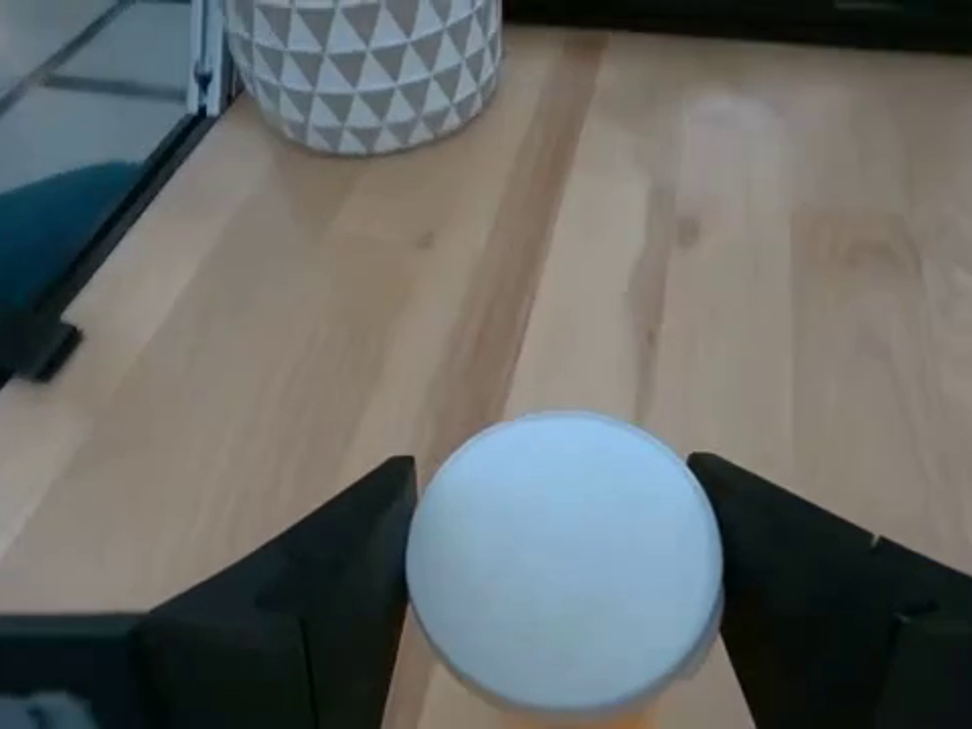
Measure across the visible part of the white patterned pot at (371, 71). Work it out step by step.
Actual size ≈ 11.5 cm
Edges: (244, 77), (497, 77)
Apparent size = 497 − 244 = 253 px
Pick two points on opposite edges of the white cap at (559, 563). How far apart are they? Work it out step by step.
Actual size ≈ 4.3 cm
Edges: (408, 563), (721, 563)
Apparent size = 721 − 408 = 313 px
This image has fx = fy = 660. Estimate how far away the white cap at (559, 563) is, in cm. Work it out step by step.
Depth = focal length × actual size ÷ apparent size = 660 × 4.3 ÷ 313 = 9.1 cm
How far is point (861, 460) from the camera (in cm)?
20.2
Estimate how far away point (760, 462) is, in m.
0.204
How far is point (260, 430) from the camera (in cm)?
22.3
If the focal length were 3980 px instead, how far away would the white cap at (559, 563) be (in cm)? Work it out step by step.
Depth = focal length × actual size ÷ apparent size = 3980 × 4.3 ÷ 313 = 54.7 cm
